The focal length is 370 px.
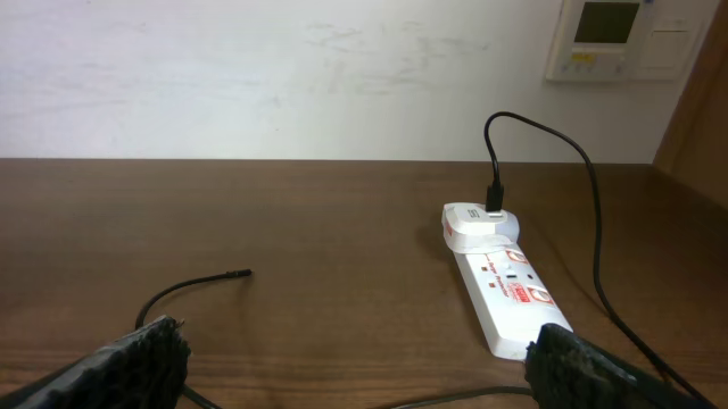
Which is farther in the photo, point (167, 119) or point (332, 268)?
point (167, 119)

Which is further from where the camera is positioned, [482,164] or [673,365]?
[482,164]

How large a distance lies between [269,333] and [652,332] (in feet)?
1.08

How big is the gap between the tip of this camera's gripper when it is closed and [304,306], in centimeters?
25.1

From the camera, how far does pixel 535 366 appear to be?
95mm

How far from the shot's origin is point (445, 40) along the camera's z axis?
538mm

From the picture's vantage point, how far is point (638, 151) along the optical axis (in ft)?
2.12

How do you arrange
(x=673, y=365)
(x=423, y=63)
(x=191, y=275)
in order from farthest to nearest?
(x=423, y=63), (x=191, y=275), (x=673, y=365)

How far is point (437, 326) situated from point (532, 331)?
75mm

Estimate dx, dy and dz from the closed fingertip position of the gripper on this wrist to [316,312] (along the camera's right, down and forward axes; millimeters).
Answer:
(-39, 62, 231)

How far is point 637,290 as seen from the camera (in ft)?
1.19

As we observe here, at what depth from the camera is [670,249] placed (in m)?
0.43

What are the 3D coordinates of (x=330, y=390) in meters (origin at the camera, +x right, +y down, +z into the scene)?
(-0.022, 0.134, 0.263)

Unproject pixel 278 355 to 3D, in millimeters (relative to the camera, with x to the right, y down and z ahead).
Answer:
(-64, 118, 287)

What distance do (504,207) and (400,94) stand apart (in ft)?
0.76

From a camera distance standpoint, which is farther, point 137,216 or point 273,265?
point 137,216

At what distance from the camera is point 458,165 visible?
0.62 m

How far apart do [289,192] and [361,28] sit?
256 millimetres

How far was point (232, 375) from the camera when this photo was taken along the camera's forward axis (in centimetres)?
27.0

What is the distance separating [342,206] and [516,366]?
281mm

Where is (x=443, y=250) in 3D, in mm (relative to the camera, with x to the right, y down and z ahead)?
(92, 53, 413)

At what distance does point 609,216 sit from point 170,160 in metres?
0.67

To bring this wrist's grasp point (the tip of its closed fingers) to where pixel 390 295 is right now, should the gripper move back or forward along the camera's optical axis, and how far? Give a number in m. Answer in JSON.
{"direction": "forward", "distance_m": 0.253}

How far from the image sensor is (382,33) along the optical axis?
1.739 ft

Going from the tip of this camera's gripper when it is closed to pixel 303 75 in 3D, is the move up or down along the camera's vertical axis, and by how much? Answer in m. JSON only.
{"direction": "up", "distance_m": 0.227}

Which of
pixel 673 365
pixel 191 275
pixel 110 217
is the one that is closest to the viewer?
pixel 673 365

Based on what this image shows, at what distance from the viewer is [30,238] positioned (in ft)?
1.35
